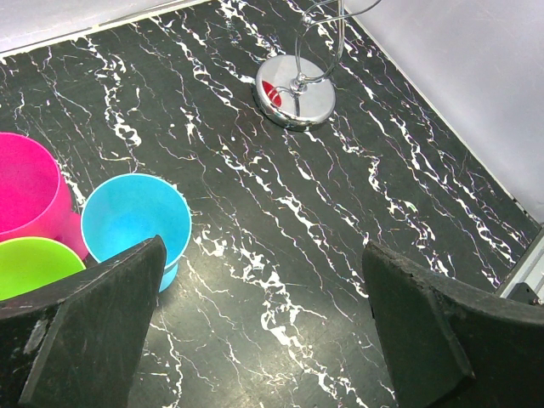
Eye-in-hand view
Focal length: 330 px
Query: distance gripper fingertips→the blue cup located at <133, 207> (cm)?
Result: 20.8
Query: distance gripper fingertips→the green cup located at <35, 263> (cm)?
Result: 20.2
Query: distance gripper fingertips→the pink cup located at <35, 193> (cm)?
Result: 28.4
